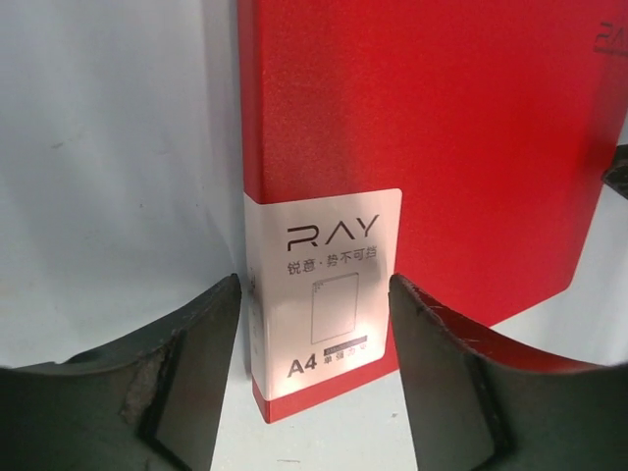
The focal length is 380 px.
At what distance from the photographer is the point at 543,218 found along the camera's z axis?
21.1cm

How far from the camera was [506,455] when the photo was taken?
0.06 metres

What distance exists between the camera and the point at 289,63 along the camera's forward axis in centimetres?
10.7

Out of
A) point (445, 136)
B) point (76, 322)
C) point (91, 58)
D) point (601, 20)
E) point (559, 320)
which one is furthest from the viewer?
point (559, 320)

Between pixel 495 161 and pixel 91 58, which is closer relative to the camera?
pixel 91 58

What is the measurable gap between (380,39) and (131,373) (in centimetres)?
11.4

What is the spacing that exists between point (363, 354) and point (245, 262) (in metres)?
0.07

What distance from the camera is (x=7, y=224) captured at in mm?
109

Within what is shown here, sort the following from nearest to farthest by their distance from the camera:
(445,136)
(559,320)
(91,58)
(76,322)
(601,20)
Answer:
(91,58), (76,322), (445,136), (601,20), (559,320)

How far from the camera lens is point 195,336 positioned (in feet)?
0.31

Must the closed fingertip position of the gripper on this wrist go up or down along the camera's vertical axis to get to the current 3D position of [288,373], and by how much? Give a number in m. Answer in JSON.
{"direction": "down", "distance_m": 0.037}

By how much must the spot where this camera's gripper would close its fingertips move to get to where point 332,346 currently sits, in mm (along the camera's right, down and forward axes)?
(8, 27, 10)

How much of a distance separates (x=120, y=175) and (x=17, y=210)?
0.03 metres

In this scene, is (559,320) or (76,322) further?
(559,320)

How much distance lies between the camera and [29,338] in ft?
0.40

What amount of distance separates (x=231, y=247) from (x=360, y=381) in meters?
0.09

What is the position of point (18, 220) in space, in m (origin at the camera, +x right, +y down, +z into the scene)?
(-0.086, -0.005, 0.109)

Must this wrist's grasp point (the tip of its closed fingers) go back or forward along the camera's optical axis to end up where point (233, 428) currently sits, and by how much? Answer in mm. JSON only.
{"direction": "forward", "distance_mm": 25}

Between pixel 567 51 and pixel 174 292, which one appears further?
pixel 567 51

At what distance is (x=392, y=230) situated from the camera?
0.15 meters

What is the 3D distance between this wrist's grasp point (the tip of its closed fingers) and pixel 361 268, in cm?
2.0

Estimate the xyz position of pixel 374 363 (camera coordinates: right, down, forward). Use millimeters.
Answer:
(26, 58, 177)

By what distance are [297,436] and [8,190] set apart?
6.55 inches

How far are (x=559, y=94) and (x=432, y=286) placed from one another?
109 mm

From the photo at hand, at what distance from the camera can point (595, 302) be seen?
1.032ft

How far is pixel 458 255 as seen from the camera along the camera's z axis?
7.17 inches

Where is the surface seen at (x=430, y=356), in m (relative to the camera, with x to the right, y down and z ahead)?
(0.028, 0.029, 0.094)
